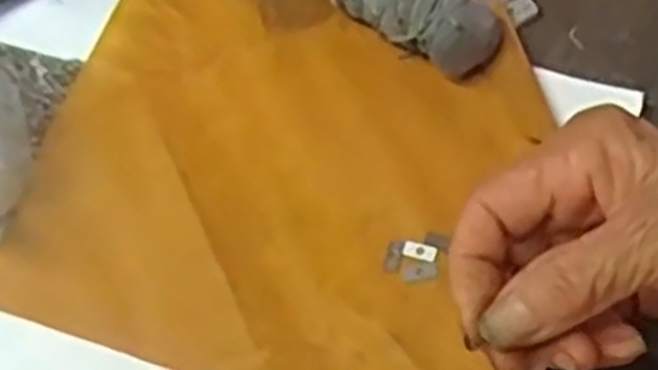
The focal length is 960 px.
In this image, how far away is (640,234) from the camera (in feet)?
0.816

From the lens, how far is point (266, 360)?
0.327 m

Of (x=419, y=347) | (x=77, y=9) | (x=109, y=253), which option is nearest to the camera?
(x=419, y=347)

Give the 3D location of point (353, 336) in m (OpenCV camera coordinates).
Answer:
(0.009, 0.053, 0.331)

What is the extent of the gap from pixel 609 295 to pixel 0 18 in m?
0.282

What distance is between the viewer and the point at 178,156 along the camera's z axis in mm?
370

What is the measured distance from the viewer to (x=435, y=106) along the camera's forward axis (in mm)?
370

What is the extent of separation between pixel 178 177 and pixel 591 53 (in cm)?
16.5

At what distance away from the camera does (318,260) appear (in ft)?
1.136

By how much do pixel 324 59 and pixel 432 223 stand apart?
3.30 inches

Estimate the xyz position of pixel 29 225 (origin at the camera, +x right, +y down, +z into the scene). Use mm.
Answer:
(-110, 16, 371)

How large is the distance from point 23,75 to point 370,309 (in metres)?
0.163

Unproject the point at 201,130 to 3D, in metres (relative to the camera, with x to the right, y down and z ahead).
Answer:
(-0.047, -0.020, 0.375)

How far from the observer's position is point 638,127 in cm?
27.0

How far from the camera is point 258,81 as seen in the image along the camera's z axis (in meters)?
0.383

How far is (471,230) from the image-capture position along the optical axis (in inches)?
10.86

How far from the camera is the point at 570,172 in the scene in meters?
0.272

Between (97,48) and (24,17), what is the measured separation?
4.3 centimetres

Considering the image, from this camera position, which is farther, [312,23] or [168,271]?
[312,23]

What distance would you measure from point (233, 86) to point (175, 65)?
0.025 m

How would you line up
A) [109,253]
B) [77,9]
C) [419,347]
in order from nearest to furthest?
[419,347] < [109,253] < [77,9]

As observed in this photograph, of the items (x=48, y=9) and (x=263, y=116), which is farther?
(x=48, y=9)

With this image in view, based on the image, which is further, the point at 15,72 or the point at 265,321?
the point at 15,72
